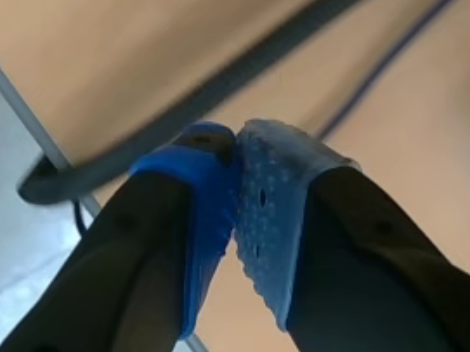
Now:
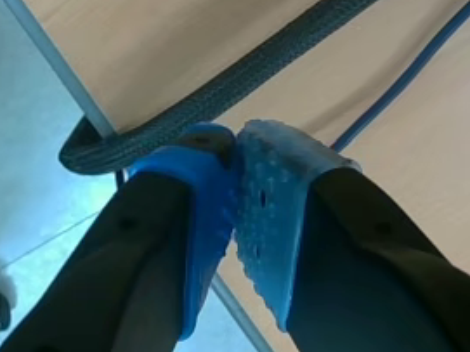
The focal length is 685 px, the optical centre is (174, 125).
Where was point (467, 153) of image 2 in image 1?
[407, 182]
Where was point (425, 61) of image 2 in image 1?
[363, 95]
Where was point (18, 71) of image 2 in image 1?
out of view
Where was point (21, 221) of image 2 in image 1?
out of view
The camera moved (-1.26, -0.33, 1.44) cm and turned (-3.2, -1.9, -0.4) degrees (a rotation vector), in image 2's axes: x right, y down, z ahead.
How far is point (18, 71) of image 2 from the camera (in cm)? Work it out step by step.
Match in image 1: out of view, so can't triangulate
Estimated depth ≈ 106.3 cm
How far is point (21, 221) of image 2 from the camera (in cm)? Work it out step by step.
Match in image 1: out of view, so can't triangulate
Estimated depth ≈ 116.3 cm
